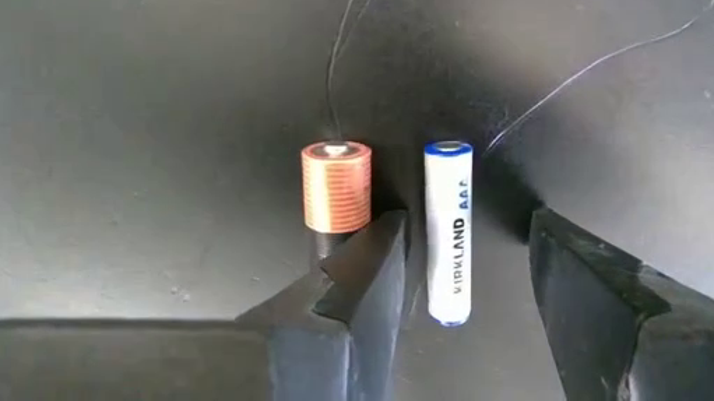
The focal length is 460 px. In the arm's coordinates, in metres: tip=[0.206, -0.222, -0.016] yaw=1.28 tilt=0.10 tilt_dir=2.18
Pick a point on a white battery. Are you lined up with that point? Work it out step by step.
White battery: at (447, 234)
Spot straight below the gripper: (462, 228)
Gap right in the image ≈ -0.005 m
Gap up in the image ≈ 0.006 m
Image right, in the arm's axes = (cos(yaw), sin(yaw)) = (cos(1.28), sin(1.28)) = (0.287, 0.958)
Image up, in the arm's axes = (-sin(yaw), cos(yaw)) = (-0.958, 0.287)
Move = gap right * image right + gap up * image up = -0.005 * (0.287, 0.958) + 0.006 * (-0.958, 0.287) = (-0.007, -0.003) m
New position = tip + move = (0.206, -0.222) + (-0.007, -0.003) = (0.199, -0.225) m
Length of the move = sqrt((-0.007)^2 + (-0.003)^2) = 0.008 m
Lined up (within 0.02 m)? 0.008 < 0.02, so yes
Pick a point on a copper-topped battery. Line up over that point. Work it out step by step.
Copper-topped battery: at (338, 186)
Spot straight below the gripper: (462, 228)
Gap right in the image ≈ -0.027 m
Gap up in the image ≈ 0.018 m
Image right, in the arm's axes = (cos(yaw), sin(yaw)) = (cos(1.28), sin(1.28)) = (0.287, 0.958)
Image up, in the arm's axes = (-sin(yaw), cos(yaw)) = (-0.958, 0.287)
Move = gap right * image right + gap up * image up = -0.027 * (0.287, 0.958) + 0.018 * (-0.958, 0.287) = (-0.025, -0.021) m
New position = tip + move = (0.206, -0.222) + (-0.025, -0.021) = (0.181, -0.243) m
Length of the move = sqrt((-0.025)^2 + (-0.021)^2) = 0.033 m
Lined up to begin with (within 0.02 m)? 0.033 >= 0.02, so no
